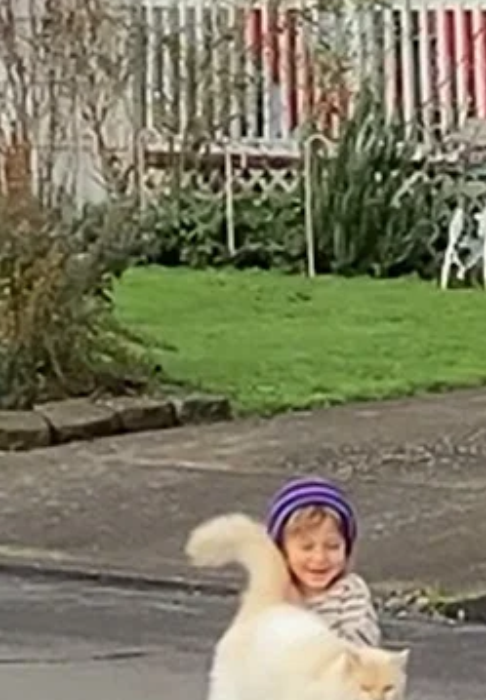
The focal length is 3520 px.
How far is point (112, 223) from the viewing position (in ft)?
53.5

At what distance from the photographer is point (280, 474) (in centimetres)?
1419

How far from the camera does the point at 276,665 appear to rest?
26.7 feet

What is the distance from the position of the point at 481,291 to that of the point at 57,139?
4.08 meters

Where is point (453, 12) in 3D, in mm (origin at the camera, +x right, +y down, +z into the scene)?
(1335, -2137, 22342)

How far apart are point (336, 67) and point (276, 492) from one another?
27.9ft

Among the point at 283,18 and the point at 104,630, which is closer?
the point at 104,630

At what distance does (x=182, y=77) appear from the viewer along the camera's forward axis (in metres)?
22.7

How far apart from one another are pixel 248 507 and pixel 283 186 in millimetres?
9002

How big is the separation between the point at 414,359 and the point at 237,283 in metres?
3.59

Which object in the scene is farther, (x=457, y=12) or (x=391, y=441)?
(x=457, y=12)

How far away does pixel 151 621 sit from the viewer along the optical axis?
1172cm

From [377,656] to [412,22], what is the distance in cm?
1461

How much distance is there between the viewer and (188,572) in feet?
41.1

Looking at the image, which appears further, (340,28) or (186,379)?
(340,28)

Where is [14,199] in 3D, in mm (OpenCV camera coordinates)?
(-1032, -679, 15955)

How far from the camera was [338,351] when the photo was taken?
1768cm

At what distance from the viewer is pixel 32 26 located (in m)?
18.9

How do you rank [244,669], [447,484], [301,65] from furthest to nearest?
1. [301,65]
2. [447,484]
3. [244,669]

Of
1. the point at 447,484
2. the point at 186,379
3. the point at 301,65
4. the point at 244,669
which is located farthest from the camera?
the point at 301,65

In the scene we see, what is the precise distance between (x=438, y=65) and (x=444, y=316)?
3.60 m

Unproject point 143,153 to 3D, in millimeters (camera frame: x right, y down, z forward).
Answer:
(-645, -1276, 22855)

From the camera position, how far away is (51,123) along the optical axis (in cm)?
1729
